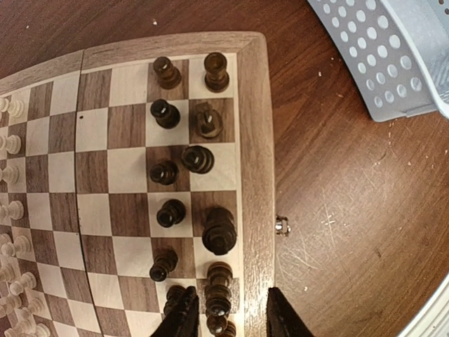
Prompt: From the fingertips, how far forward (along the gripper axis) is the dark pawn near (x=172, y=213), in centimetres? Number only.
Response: 4.4

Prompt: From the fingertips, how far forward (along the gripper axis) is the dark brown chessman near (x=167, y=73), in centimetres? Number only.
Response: 8.0

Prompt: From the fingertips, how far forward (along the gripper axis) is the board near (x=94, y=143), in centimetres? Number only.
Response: 8.2

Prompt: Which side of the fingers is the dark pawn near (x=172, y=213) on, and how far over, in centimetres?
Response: 3.4 to the left

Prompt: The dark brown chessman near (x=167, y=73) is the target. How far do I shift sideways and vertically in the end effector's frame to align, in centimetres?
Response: 4.0 to the left and 8.9 up

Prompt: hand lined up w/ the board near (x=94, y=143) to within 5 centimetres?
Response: no

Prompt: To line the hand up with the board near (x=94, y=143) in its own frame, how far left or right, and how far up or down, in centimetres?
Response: 10.0 to the left and 4.6 up

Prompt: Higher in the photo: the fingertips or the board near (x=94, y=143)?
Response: the board near (x=94, y=143)

